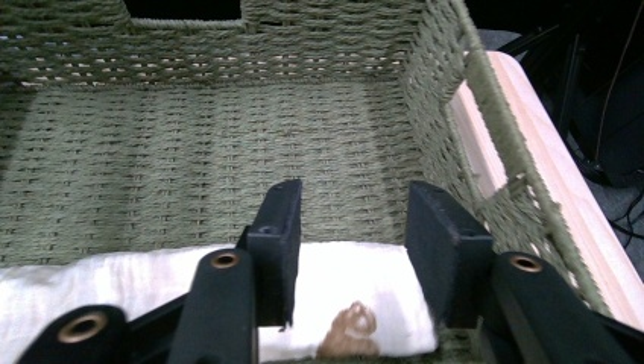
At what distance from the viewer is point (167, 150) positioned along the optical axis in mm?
275

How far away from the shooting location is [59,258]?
0.227m

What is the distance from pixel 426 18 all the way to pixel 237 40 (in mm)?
155

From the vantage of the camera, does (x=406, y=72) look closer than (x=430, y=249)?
No

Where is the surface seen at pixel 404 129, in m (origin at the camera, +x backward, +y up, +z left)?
(-0.309, 0.049, -0.078)

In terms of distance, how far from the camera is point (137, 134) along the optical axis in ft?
0.915

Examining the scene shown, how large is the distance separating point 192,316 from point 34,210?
0.879 feet

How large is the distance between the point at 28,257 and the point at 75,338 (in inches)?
9.56

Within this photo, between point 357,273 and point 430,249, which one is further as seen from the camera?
point 357,273

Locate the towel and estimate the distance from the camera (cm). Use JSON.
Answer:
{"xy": [137, 288], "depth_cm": 19.6}

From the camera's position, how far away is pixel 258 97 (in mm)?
310

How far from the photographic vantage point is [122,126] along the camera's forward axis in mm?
281

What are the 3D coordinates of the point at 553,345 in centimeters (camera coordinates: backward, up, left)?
(-4.9, -2.4, -3.5)

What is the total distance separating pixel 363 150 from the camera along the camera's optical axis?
0.294 metres

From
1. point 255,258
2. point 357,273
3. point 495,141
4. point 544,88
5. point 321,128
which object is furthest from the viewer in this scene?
point 544,88

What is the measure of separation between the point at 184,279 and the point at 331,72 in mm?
222

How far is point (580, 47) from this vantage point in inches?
39.18

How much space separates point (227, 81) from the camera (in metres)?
0.310
